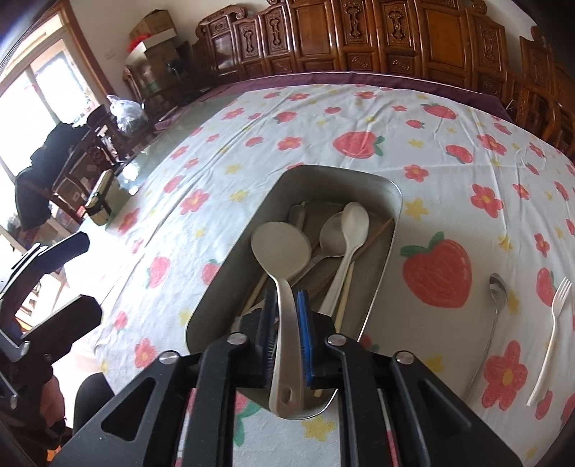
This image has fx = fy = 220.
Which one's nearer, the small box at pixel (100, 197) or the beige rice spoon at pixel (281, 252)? It looks like the beige rice spoon is nearer.
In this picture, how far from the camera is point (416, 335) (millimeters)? Roughly 153 mm.
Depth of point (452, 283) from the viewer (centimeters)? The depth is 16.5 cm.
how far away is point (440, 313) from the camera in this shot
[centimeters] 15.5 cm, roughly.
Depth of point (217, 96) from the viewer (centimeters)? About 112.1 cm.
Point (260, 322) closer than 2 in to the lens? no
